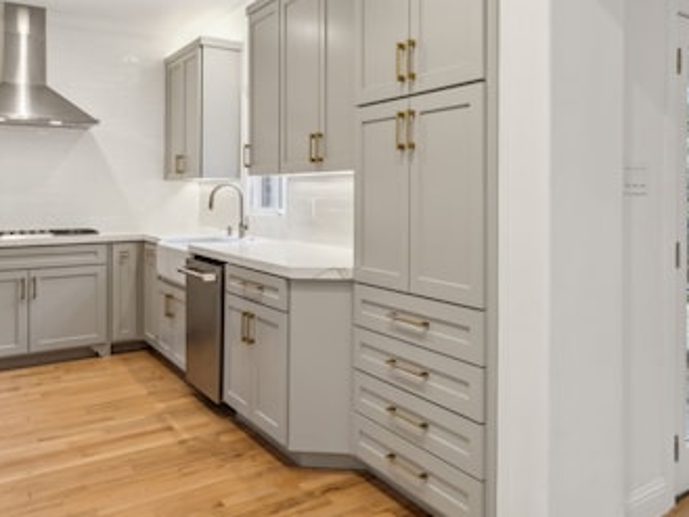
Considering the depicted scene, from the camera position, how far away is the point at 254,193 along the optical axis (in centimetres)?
520

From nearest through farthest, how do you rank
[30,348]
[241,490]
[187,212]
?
[241,490] < [30,348] < [187,212]

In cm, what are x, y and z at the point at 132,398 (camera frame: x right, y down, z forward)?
(-126, 84, 442)

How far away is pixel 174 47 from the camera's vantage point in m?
6.11

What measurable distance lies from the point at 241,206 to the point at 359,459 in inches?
109

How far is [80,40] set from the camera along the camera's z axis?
5.82 metres

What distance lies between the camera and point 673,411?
248cm

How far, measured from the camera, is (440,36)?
90.6 inches

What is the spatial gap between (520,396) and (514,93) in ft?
3.23

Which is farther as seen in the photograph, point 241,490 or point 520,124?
point 241,490

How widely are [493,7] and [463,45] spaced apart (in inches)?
6.9

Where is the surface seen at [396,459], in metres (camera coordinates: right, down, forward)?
(0.23, 0.80, 2.72)

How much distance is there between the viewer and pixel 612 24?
6.52ft

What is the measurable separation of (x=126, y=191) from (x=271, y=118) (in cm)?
258

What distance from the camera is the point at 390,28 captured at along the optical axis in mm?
2590

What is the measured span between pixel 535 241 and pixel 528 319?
25 centimetres

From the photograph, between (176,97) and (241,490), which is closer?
(241,490)

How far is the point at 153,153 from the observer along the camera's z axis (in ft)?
20.3

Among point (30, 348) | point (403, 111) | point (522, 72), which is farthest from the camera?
point (30, 348)

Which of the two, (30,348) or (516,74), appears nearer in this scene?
(516,74)

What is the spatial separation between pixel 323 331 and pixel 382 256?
512 mm

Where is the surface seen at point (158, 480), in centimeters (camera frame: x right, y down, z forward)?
(-79, 97, 319)

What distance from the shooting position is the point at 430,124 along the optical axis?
2.39 meters
